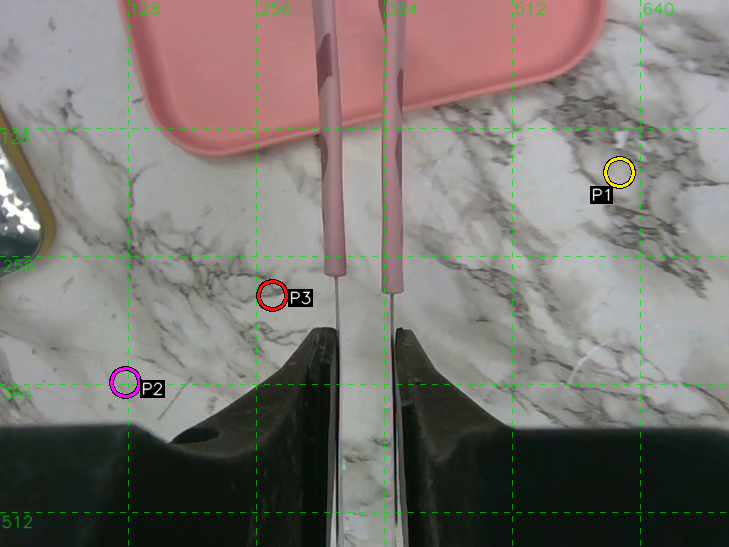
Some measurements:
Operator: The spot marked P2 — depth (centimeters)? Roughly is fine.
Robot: 27
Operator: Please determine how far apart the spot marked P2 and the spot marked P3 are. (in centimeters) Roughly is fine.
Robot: 10
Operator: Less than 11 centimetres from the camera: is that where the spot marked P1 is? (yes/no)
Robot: no
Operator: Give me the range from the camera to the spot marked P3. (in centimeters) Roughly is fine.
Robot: 26
